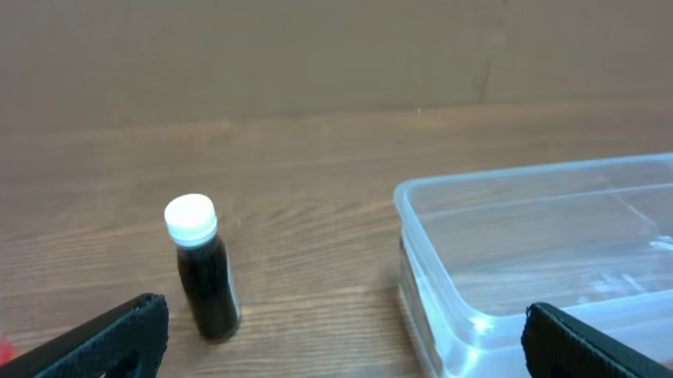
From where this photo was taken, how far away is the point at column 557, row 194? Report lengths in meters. 0.323 m
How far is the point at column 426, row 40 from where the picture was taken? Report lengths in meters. 0.579 m
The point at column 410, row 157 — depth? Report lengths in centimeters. 50.5 cm
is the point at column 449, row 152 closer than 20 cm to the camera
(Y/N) N
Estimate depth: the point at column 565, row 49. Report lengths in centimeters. 62.2 cm
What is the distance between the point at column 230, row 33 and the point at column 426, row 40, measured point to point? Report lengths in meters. 0.295 m
